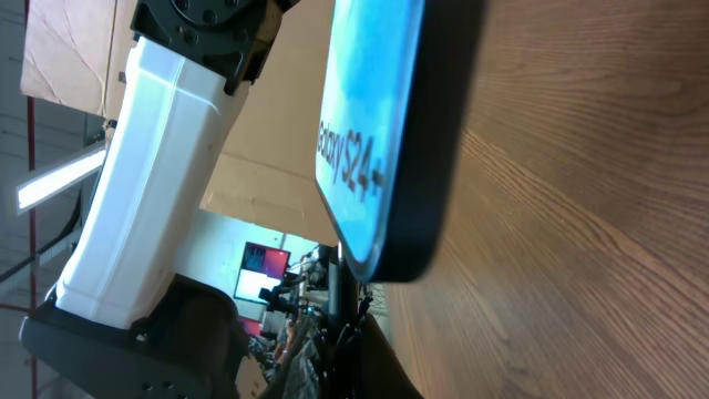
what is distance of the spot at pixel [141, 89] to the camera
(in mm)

196 millimeters.

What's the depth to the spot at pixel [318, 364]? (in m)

0.064 meters.

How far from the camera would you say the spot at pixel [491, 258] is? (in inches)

17.9 inches.

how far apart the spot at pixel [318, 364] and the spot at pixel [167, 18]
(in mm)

194 millimeters.

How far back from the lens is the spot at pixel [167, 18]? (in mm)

185 millimeters.

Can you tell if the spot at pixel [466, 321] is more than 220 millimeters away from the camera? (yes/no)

Yes.

